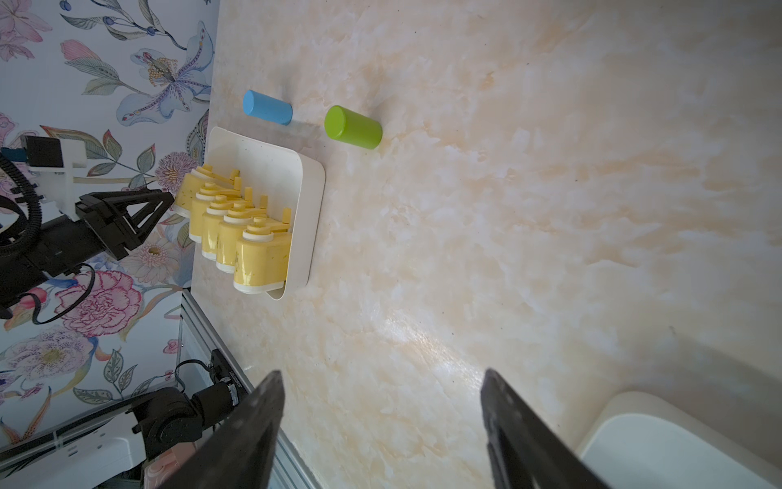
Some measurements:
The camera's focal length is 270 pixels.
**Which would a lidar pulse from the camera bounce back from sooner: the yellow sharpener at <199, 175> or the green cylinder at <351, 128>?**
the green cylinder

**If a vertical line swept across the image from right to left, which would it hit last: the green cylinder at <351, 128> or the yellow sharpener?**
the yellow sharpener

**In the camera image, the yellow sharpener is absent from which side of the green cylinder at <351, 128>: left or right?**
right

**In a selfie-style mirrored version of this photo, is the small blue cylinder at <264, 107> on the left side?**
no

